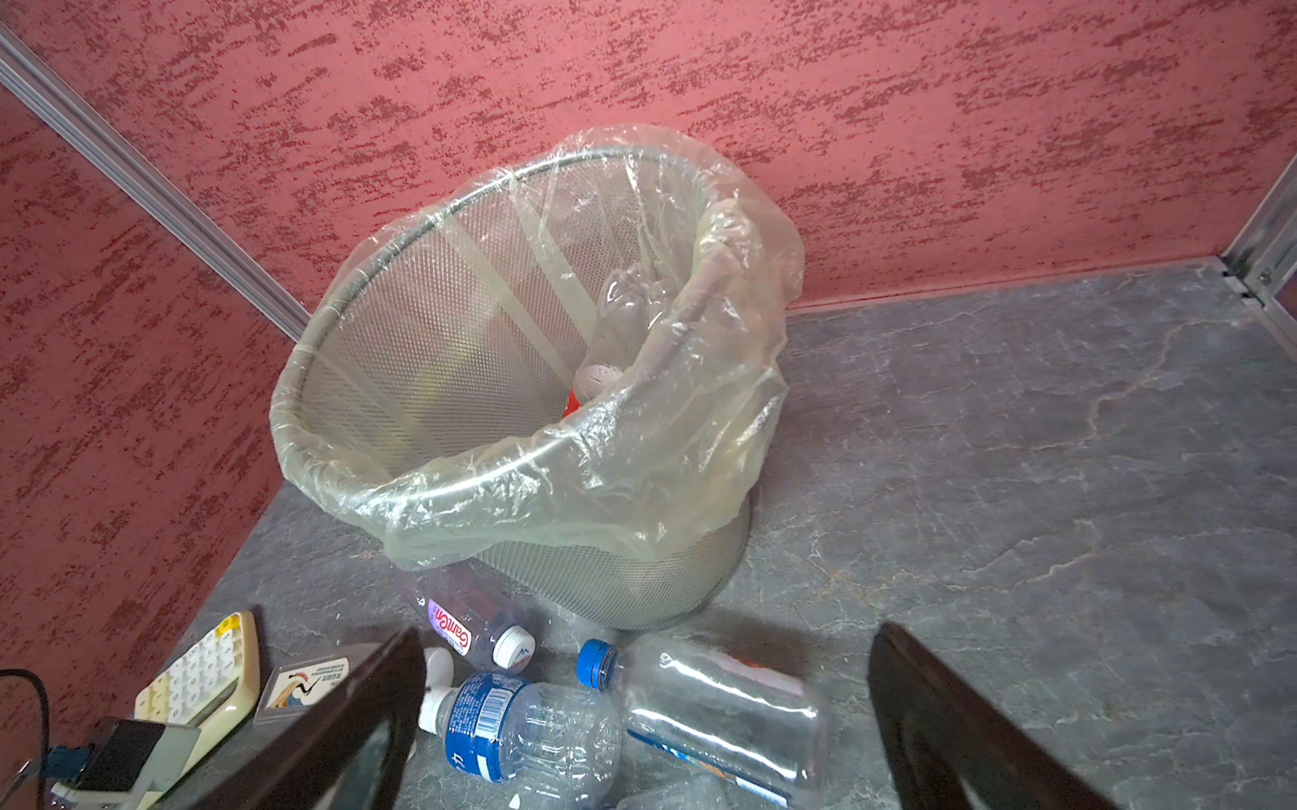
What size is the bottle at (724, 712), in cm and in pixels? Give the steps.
Real size ≈ 17.5 cm
Edge pixels: (583, 647), (823, 758)
Size in the image = √((823 - 583)² + (758 - 647)²) = 264 px
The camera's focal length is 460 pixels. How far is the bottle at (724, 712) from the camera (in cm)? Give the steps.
Depth = focal length × real size / size in the image = 460 × 17.5 / 264 = 30.5 cm
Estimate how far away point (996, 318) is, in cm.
46.6
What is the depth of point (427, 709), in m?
0.366
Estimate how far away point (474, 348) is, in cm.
38.3
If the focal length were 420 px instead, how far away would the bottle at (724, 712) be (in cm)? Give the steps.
Depth = focal length × real size / size in the image = 420 × 17.5 / 264 = 27.8 cm
